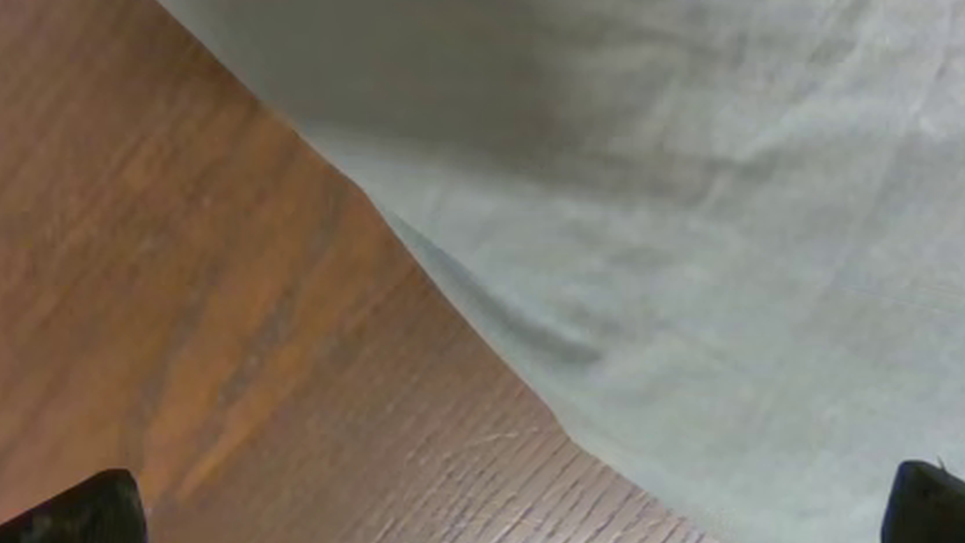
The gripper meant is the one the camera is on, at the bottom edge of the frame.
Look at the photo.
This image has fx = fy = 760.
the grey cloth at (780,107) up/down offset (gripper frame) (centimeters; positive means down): -3
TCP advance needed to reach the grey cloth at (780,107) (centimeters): 11
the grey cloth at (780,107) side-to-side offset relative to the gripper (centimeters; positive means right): 7
